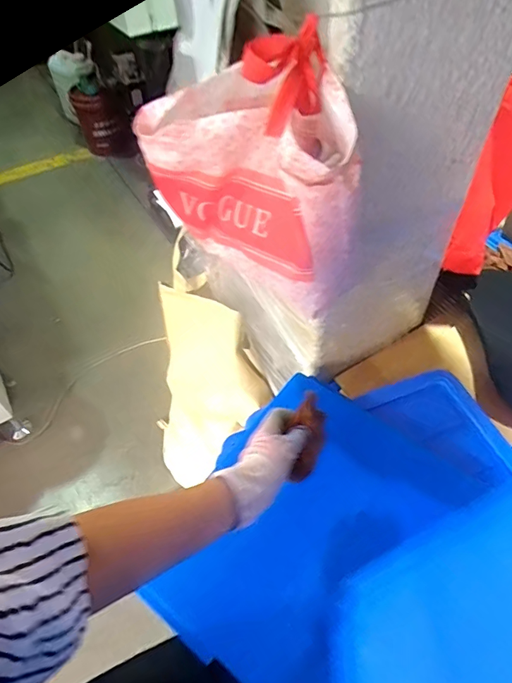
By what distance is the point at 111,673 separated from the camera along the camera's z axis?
528mm

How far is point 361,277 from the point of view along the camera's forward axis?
748 millimetres

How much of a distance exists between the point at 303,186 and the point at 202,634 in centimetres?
61.1

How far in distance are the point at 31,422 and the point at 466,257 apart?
1.490 m

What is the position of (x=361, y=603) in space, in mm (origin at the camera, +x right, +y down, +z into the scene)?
(130, 322, 545)

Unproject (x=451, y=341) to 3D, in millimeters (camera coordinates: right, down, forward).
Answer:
(427, 1, 968)

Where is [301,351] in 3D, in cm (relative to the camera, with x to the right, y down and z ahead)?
(9.4, 2.0, 91.0)

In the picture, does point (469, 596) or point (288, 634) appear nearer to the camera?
point (469, 596)

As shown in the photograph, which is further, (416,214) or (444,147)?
(416,214)

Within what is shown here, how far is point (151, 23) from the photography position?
5.747ft

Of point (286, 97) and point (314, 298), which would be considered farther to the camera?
point (314, 298)

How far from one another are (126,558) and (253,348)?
72.3 centimetres

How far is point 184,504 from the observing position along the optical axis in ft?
1.513

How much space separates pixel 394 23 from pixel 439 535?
1.879 feet

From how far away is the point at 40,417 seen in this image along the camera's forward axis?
158.9 cm

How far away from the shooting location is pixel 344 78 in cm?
48.9

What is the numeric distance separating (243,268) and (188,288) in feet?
2.073

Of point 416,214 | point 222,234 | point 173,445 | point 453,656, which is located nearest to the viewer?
point 453,656

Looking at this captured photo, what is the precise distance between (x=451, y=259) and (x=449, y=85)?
37.2cm

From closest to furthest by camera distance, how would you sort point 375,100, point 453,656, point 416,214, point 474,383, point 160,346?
point 453,656, point 375,100, point 416,214, point 474,383, point 160,346

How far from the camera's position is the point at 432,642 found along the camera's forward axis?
456 mm

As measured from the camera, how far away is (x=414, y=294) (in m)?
0.892

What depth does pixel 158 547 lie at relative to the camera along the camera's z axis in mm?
436
